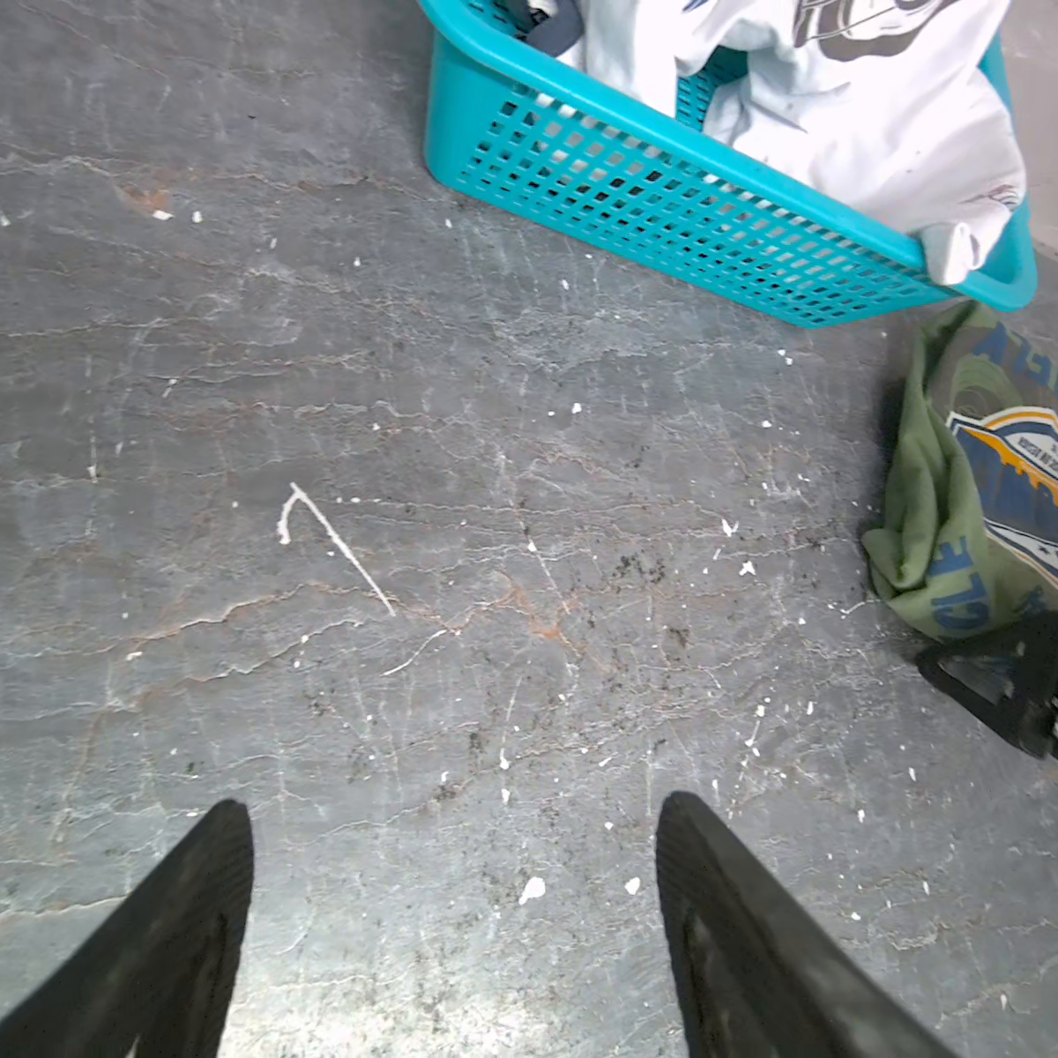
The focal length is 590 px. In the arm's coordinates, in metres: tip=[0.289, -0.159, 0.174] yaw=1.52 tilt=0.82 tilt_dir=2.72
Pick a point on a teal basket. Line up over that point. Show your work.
Teal basket: at (665, 201)
Spot straight below the gripper: (311, 758)
Offset right in the image ≈ 0.144 m
Offset up in the image ≈ 0.240 m
Image right, in the arm's axes = (cos(yaw), sin(yaw)) = (cos(1.52), sin(1.52)) = (0.051, 0.999)
Image up, in the arm's axes = (-sin(yaw), cos(yaw)) = (-0.999, 0.051)
Move = offset right · image right + offset up · image up = 0.144 · (0.051, 0.999) + 0.240 · (-0.999, 0.051) = (-0.232, 0.156) m
Goal = tip + move = (0.289, -0.159) + (-0.232, 0.156) = (0.057, -0.003) m
Length of the move = √((-0.232)² + 0.156²) = 0.280 m
Lined up to begin with (within 0.02 m)? 0.280 ≥ 0.02, so no
